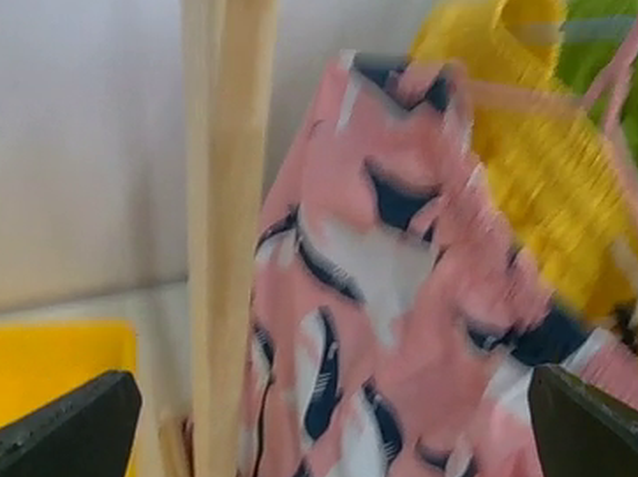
From the end effector fingertips to the pink shorts seen at (x=386, y=402) it is 224 mm.
